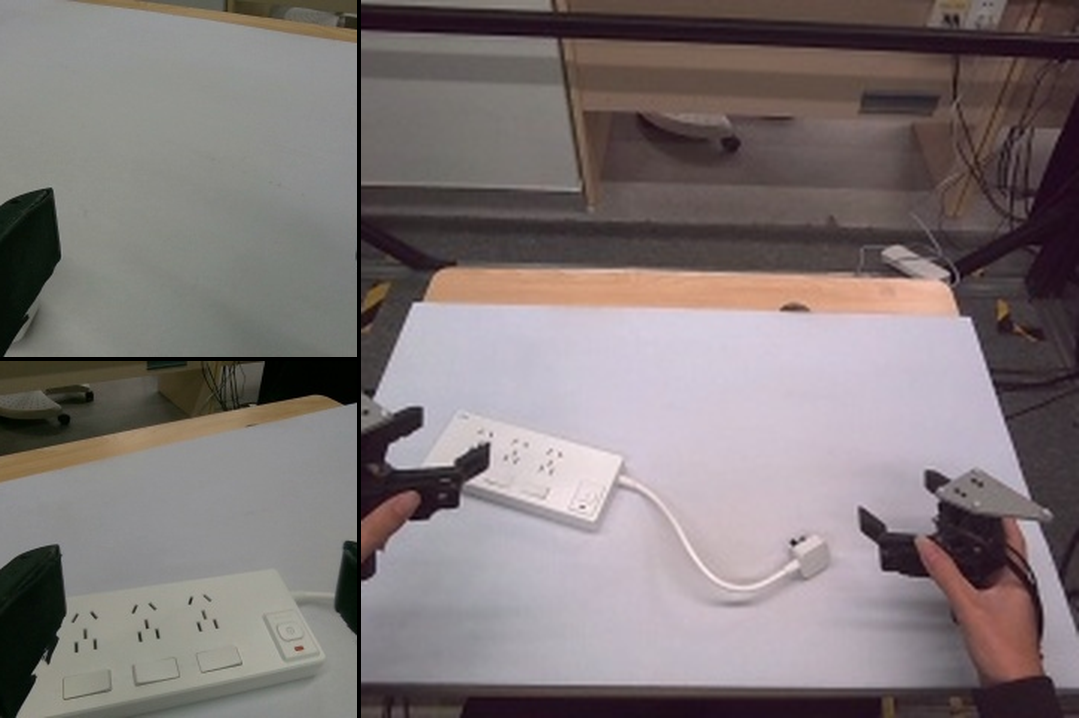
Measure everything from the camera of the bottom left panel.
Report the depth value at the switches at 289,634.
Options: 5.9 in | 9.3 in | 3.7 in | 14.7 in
9.3 in
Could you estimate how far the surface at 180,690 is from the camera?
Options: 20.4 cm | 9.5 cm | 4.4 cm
20.4 cm
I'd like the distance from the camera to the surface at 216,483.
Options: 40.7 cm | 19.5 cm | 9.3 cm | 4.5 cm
40.7 cm
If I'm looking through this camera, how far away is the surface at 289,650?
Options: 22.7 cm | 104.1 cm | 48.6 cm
22.7 cm
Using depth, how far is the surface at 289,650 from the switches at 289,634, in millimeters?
13 mm
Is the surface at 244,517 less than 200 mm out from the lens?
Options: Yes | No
No
